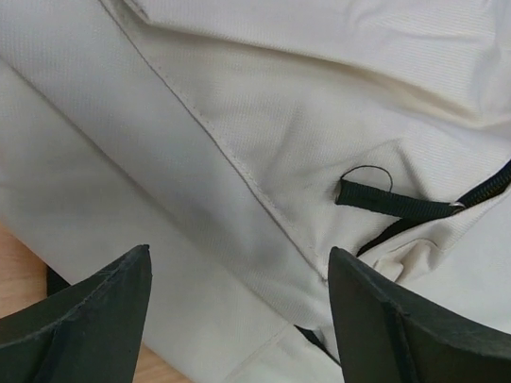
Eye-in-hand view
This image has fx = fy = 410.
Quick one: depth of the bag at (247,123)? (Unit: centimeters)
Along the camera's viewing axis, the bag at (247,123) is 15.0 centimeters out.

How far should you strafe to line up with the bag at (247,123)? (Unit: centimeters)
Relative to the jaws, the side-to-side position of the bag at (247,123) is 0.3 centimeters right.

